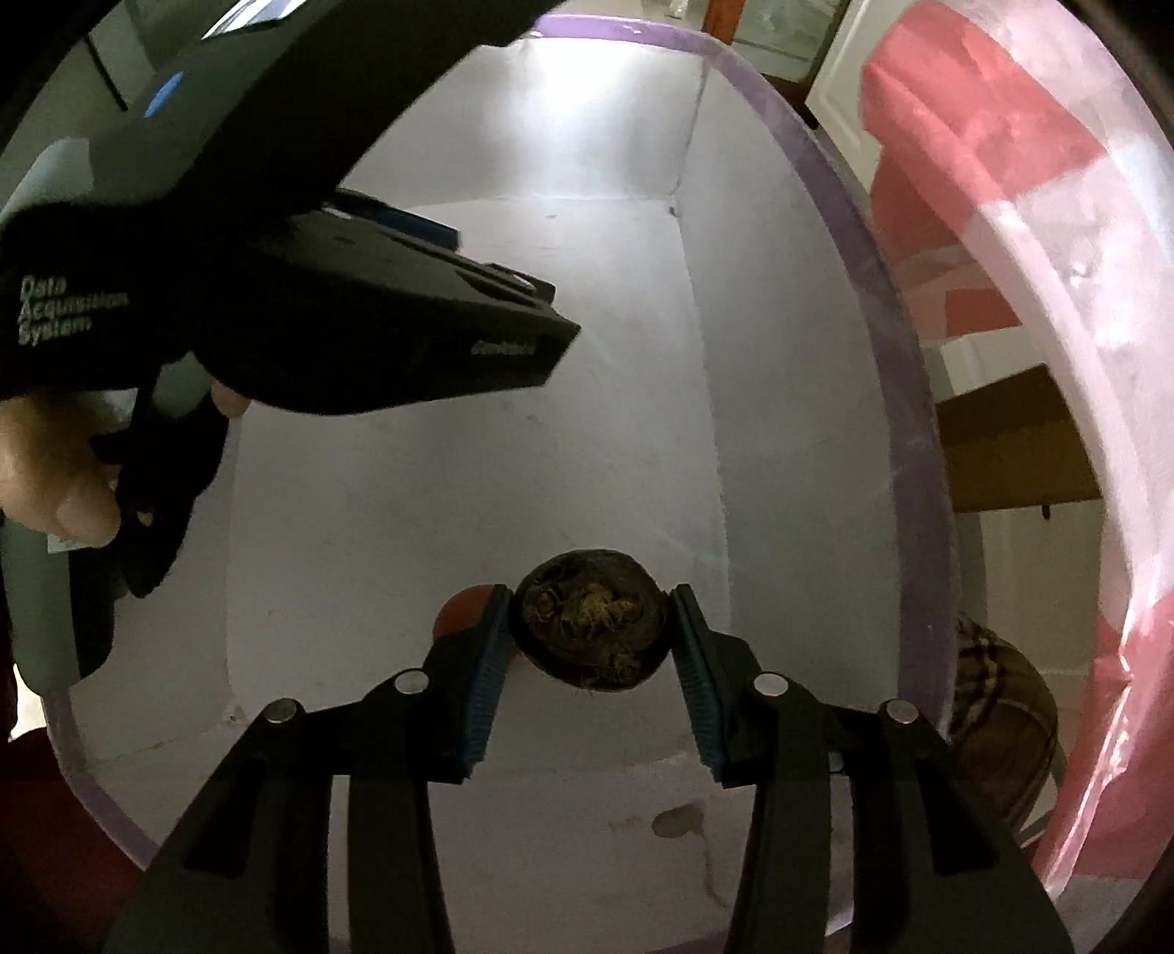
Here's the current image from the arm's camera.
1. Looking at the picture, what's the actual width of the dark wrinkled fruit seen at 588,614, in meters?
0.04 m
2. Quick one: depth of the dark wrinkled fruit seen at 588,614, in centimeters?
11 cm
